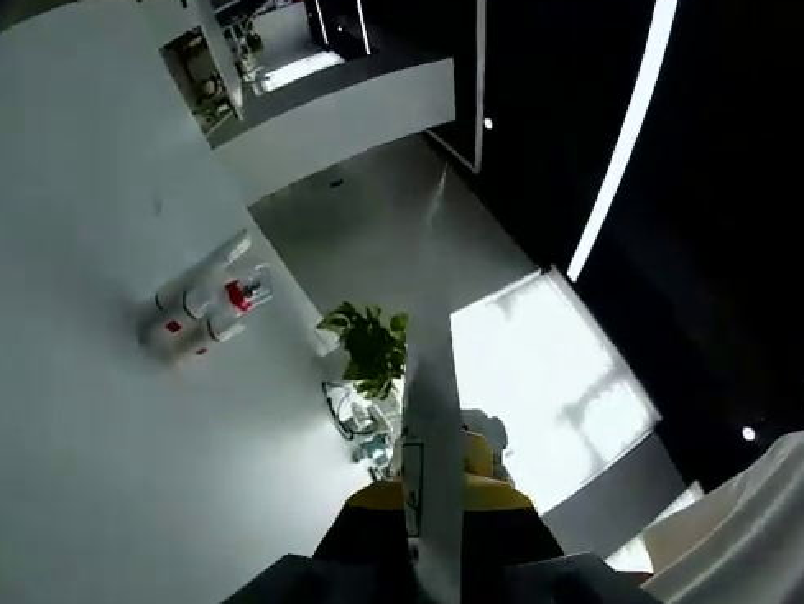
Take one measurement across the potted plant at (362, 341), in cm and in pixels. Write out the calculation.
Actual size ≈ 30.8 cm
Endpoints: (355, 387), (368, 306)
Size in pixels = √((368 - 355)² + (387 - 306)²) = 82 px
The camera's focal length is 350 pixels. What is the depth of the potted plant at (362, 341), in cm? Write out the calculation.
Depth = focal length · actual size / size in pixels = 350 · 30.8 / 82 = 131.5 cm
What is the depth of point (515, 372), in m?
2.701
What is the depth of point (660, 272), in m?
2.151
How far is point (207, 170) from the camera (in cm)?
77.8
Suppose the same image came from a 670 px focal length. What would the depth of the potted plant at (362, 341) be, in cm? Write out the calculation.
Depth = focal length · actual size / size in pixels = 670 · 30.8 / 82 = 251.7 cm
